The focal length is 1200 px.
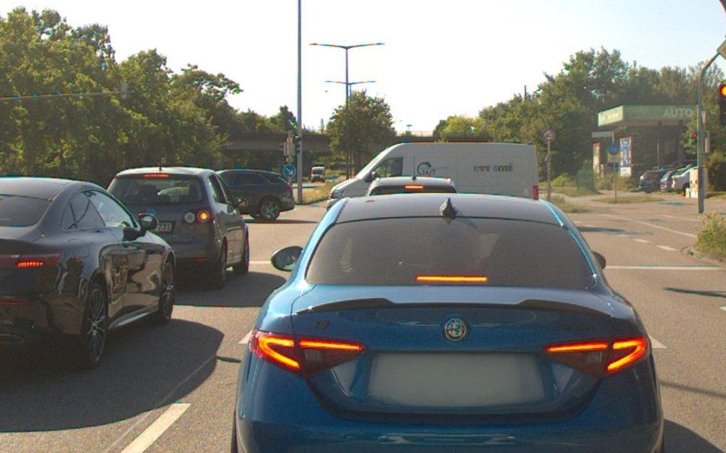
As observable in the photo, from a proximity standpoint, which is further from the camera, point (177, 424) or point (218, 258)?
point (218, 258)

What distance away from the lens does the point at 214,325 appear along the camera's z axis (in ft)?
40.7

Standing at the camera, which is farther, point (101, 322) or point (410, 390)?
point (101, 322)

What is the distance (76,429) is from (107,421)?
13.5 inches

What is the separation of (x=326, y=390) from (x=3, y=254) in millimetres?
4743

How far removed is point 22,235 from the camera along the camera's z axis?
8925mm

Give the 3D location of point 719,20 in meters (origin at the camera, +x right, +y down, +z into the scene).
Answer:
(7.30, -4.03, 24.14)

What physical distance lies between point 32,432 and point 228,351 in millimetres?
3385

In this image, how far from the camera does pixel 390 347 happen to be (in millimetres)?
4582

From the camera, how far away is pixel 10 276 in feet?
28.9

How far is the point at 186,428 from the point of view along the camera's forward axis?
293 inches

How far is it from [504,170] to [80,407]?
101 ft

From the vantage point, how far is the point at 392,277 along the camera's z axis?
474 cm

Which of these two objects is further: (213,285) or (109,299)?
(213,285)

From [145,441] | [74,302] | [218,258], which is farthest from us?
[218,258]

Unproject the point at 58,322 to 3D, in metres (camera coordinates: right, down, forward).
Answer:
(-2.23, 0.67, 9.09)

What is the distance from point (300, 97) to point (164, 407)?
53956mm

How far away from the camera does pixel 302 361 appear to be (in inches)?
187

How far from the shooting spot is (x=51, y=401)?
847cm

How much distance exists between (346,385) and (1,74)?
71.8m

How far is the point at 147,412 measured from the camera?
786 cm

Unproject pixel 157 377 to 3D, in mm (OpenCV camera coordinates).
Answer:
(-1526, 1071, 9191)

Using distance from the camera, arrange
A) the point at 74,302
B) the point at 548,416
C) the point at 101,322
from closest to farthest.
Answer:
1. the point at 548,416
2. the point at 74,302
3. the point at 101,322
